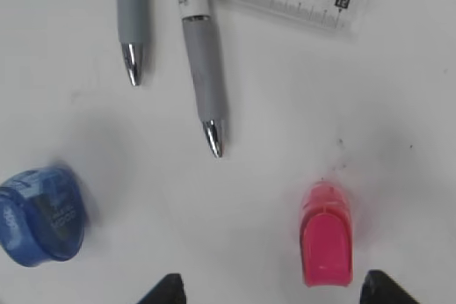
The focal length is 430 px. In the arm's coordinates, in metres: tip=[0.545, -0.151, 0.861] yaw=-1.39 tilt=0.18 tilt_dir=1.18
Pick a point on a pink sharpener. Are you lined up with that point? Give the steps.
Pink sharpener: pixel (326, 242)
Going straight down, the gripper lands at: (291, 198)
Offset right in the image ≈ 0.016 m
Offset up in the image ≈ -0.003 m
Image right, in the arm's axes = (cos(yaw), sin(yaw)) = (cos(-1.39), sin(-1.39)) = (0.180, -0.984)
Image up, in the arm's axes = (-sin(yaw), cos(yaw)) = (0.984, 0.180)
Move = offset right · image right + offset up · image up = 0.016 · (0.180, -0.984) + (-0.003) · (0.984, 0.180) = (0.000, -0.016) m
Target = tip + move = (0.545, -0.151) + (0.000, -0.016) = (0.545, -0.167) m
Length of the move = √(0.000² + (-0.016)²) = 0.016 m
Lined up (within 0.02 m)? 0.016 < 0.02, so yes
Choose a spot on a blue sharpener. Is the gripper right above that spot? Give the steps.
Blue sharpener: pixel (40, 216)
Going straight down, the gripper lands at: (291, 198)
Offset right in the image ≈ -0.097 m
Offset up in the image ≈ -0.002 m
Image right, in the arm's axes = (cos(yaw), sin(yaw)) = (cos(-1.39), sin(-1.39)) = (0.180, -0.984)
Image up, in the arm's axes = (-sin(yaw), cos(yaw)) = (0.984, 0.180)
Move = offset right · image right + offset up · image up = -0.097 · (0.180, -0.984) + (-0.002) · (0.984, 0.180) = (-0.019, 0.095) m
Target = tip + move = (0.545, -0.151) + (-0.019, 0.095) = (0.526, -0.056) m
Length of the move = √((-0.019)² + 0.095²) = 0.097 m
Lined up (within 0.02 m)? 0.097 ≥ 0.02, so no
